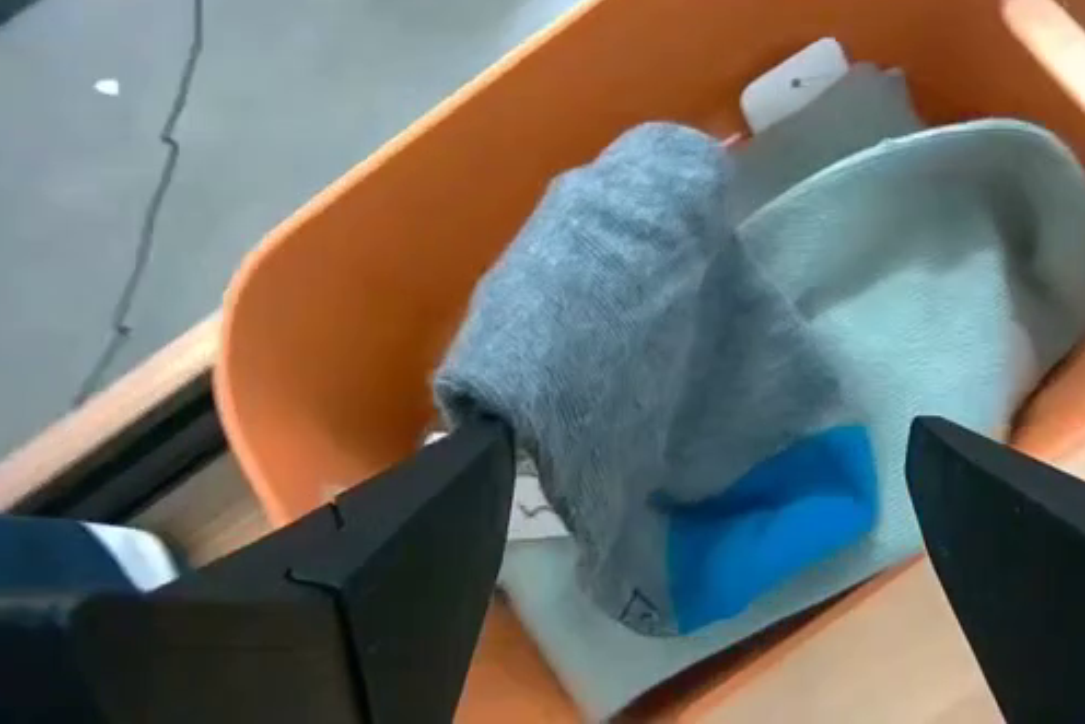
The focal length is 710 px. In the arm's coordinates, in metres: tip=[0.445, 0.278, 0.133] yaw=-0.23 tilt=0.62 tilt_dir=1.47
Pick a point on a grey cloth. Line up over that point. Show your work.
Grey cloth: pixel (635, 348)
Where the gripper would land: (715, 477)
Offset right in the picture ≈ -0.014 m
Offset up in the picture ≈ 0.019 m
Picture right, in the arm's axes = (cos(yaw), sin(yaw)) = (cos(-0.23), sin(-0.23)) = (0.974, -0.228)
Picture up, in the arm's axes = (-sin(yaw), cos(yaw)) = (0.228, 0.974)
Move = offset right × picture right + offset up × picture up = -0.014 × (0.974, -0.228) + 0.019 × (0.228, 0.974) = (-0.009, 0.022) m
Target = tip + move = (0.445, 0.278) + (-0.009, 0.022) = (0.436, 0.300) m
Length of the move = √((-0.009)² + 0.022²) = 0.024 m
Already lined up (within 0.02 m)? 0.024 ≥ 0.02, so no
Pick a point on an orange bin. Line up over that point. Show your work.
Orange bin: pixel (353, 285)
Where the gripper would land: (715, 477)
Offset right in the picture ≈ -0.082 m
Offset up in the picture ≈ 0.043 m
Picture right, in the arm's axes = (cos(yaw), sin(yaw)) = (cos(-0.23), sin(-0.23)) = (0.974, -0.228)
Picture up, in the arm's axes = (-sin(yaw), cos(yaw)) = (0.228, 0.974)
Move = offset right × picture right + offset up × picture up = -0.082 × (0.974, -0.228) + 0.043 × (0.228, 0.974) = (-0.070, 0.061) m
Target = tip + move = (0.445, 0.278) + (-0.070, 0.061) = (0.375, 0.339) m
Length of the move = √((-0.070)² + 0.061²) = 0.093 m
Already lined up (within 0.02 m)? 0.093 ≥ 0.02, so no
